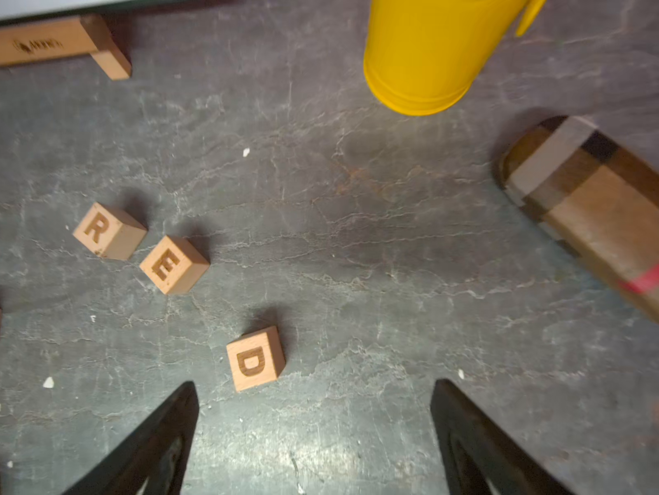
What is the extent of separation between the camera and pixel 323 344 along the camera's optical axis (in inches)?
8.44

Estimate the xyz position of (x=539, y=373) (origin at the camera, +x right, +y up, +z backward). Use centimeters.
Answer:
(14.8, -8.3, -20.8)

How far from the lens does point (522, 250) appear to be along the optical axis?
21.8 cm

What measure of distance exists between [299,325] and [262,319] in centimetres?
3.0

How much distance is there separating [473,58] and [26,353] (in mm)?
401

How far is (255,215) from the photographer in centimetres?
22.7

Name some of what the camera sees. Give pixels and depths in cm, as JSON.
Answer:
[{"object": "yellow cup", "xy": [422, 56], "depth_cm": 17.8}]

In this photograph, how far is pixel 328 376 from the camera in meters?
0.212

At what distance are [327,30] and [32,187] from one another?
300mm

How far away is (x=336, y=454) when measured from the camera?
205 mm

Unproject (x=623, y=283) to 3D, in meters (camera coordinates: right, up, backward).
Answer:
(0.188, -0.021, -0.191)

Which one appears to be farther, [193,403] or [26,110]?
[26,110]

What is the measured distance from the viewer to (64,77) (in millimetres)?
247

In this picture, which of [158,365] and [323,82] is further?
[323,82]

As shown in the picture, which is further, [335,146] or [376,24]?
[335,146]

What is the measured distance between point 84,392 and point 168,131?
214 millimetres

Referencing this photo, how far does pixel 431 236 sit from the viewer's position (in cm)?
22.1

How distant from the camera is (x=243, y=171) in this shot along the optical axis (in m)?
0.232
